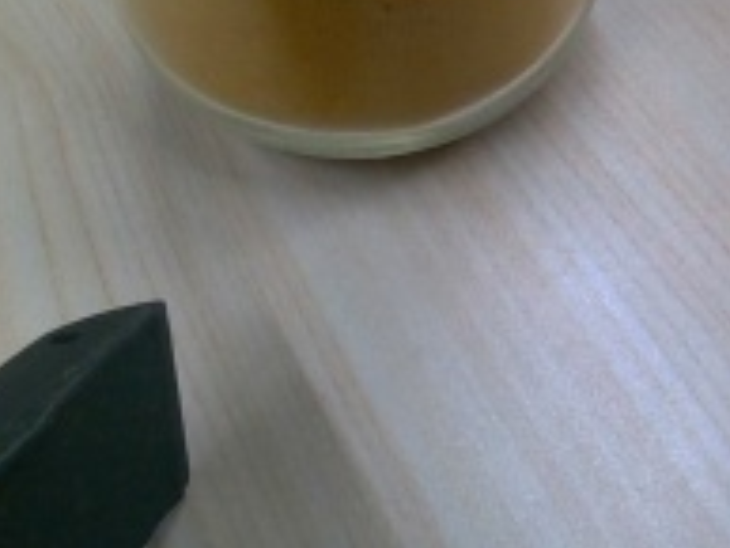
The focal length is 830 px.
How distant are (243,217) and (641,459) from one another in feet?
0.270

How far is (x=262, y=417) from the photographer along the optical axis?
13.8cm

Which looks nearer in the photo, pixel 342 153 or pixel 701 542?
pixel 701 542

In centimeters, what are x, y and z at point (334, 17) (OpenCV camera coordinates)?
(-0.4, -3.9, 12.7)

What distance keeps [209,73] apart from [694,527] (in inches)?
4.25

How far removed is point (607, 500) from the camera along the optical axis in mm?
122

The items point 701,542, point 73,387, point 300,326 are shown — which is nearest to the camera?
point 73,387

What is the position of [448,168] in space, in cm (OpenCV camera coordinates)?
(1.6, -2.0, 15.5)

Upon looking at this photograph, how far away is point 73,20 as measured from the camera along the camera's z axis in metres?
0.186

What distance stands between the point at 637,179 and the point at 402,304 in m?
0.050

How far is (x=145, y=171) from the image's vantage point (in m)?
0.164

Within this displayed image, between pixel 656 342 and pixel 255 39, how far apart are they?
8.2cm

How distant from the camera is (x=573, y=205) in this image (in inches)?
5.80

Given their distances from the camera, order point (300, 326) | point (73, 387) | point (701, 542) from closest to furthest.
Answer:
point (73, 387) → point (701, 542) → point (300, 326)

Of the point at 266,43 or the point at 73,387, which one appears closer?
the point at 73,387

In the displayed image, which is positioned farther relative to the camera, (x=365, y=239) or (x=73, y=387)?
(x=365, y=239)

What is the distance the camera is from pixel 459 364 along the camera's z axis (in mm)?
137

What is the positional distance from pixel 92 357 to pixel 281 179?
8.1cm

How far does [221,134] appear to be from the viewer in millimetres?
167

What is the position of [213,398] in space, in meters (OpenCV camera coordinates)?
(-0.024, 0.020, 0.141)

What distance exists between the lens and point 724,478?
121mm

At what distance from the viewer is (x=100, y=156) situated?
167mm

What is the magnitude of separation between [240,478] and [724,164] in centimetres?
10.2
